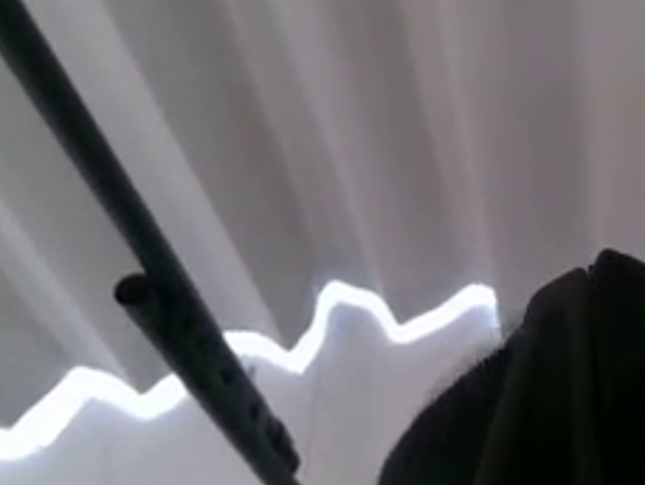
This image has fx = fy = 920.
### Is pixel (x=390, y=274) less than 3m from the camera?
yes

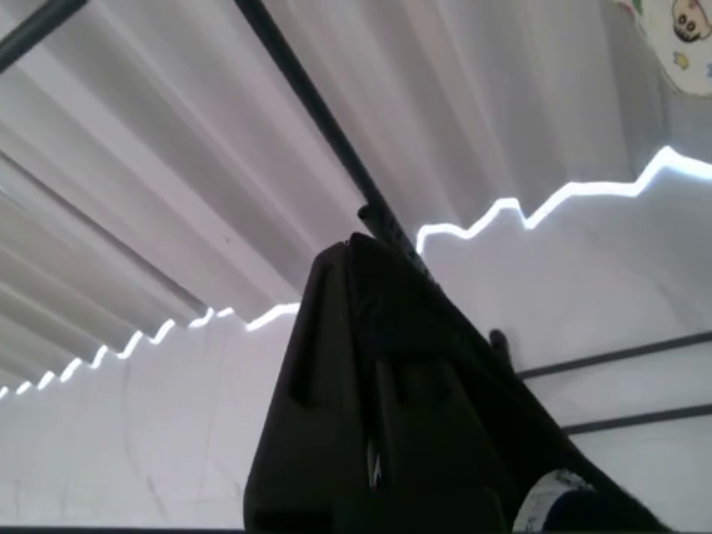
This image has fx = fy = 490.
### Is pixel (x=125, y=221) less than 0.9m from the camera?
no

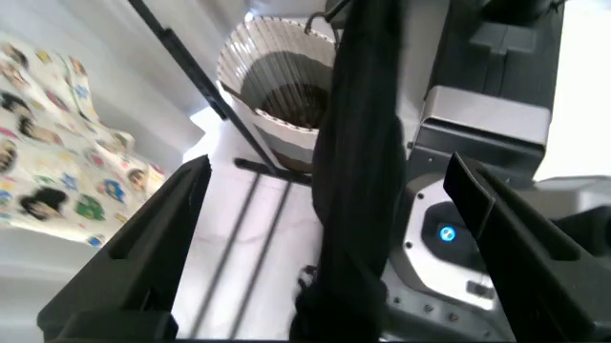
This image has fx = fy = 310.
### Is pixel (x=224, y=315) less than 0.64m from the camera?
no

